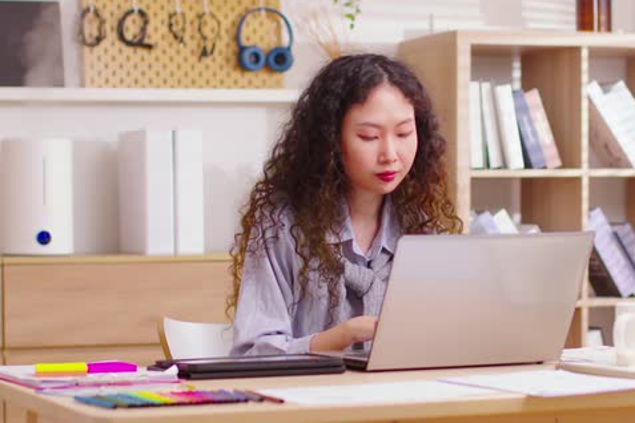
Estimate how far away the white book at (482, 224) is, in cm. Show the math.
Opposite edges: (469, 229), (498, 229)
Physical size ≈ 9.2 cm
Size in pixels = 498 - 469 = 29 px
Focal length ≈ 1270 px
Depth = focal length · physical size / size in pixels = 1270 · 9.2 / 29 = 402.9 cm
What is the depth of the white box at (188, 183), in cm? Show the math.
Opposite edges: (188, 129), (189, 254)
Physical size ≈ 35.6 cm
Size in pixels = √((189 - 188)² + (254 - 129)²) = 125 px
Depth = focal length · physical size / size in pixels = 1270 · 35.6 / 125 = 361.7 cm
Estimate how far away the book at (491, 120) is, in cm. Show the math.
Opposite edges: (484, 81), (496, 168)
Physical size ≈ 27.2 cm
Size in pixels = √((496 - 484)² + (168 - 81)²) = 88 px
Depth = focal length · physical size / size in pixels = 1270 · 27.2 / 88 = 392.5 cm
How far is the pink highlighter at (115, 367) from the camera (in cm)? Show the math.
Opposite edges: (87, 367), (137, 366)
Physical size ≈ 7.8 cm
Size in pixels = √((137 - 87)² + (367 - 366)²) = 50 px
Depth = focal length · physical size / size in pixels = 1270 · 7.8 / 50 = 198.1 cm
